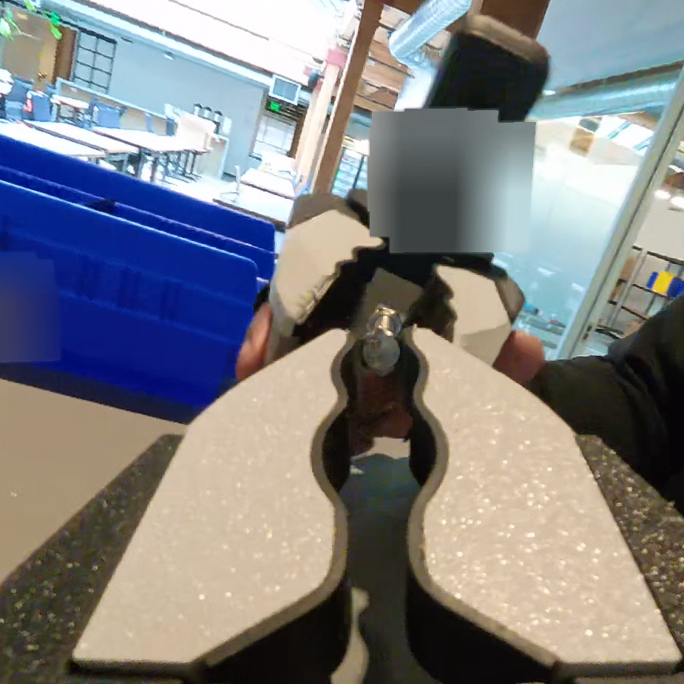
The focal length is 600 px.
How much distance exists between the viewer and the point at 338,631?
7.4 cm

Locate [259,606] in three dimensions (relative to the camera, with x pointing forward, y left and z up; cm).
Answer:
(6.8, 0.9, -3.1)

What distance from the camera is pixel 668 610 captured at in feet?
0.213

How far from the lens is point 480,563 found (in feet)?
0.237

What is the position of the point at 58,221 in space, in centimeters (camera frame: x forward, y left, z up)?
(34.3, 15.3, 6.3)

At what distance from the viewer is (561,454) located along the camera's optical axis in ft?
0.296

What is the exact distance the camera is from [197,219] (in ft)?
1.775

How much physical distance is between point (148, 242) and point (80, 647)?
306 millimetres

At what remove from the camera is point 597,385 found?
429 mm

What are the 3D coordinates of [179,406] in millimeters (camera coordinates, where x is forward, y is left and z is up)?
(381, 101, -43)

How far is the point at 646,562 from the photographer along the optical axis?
0.234ft

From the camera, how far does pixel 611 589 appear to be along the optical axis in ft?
0.223

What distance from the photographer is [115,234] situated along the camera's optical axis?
0.345 m
